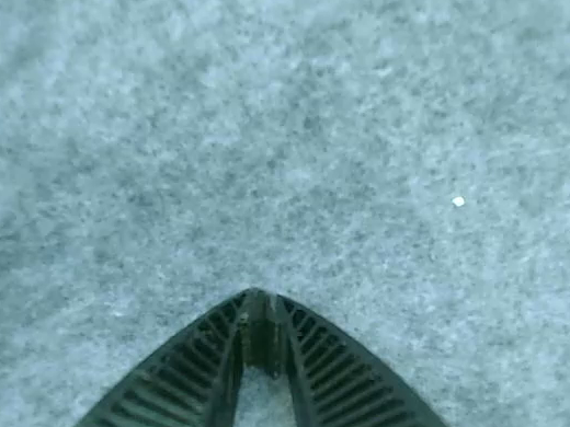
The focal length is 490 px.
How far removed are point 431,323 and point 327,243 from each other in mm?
32

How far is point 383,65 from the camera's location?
0.109 m

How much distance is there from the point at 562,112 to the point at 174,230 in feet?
0.308

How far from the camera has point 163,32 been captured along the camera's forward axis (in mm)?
111

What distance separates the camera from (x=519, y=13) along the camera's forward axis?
10.8cm

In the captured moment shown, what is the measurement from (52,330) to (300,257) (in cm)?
6.3

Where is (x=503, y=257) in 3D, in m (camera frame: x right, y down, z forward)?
(0.052, 0.011, 0.116)

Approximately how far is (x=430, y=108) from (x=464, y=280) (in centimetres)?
4.1

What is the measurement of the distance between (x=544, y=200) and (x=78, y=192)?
10.9 cm

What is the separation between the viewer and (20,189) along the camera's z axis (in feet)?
0.385

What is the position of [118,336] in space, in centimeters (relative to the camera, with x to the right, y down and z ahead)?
(-4.1, 3.0, 12.3)

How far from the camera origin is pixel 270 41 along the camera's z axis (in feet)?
0.357

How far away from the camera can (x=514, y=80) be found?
110 mm

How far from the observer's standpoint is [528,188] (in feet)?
0.373

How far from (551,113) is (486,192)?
2.3 cm

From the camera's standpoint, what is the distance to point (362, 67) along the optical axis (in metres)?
0.109

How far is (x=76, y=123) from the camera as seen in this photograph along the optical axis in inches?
4.51

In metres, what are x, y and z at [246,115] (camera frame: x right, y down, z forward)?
(-0.009, -0.022, 0.111)
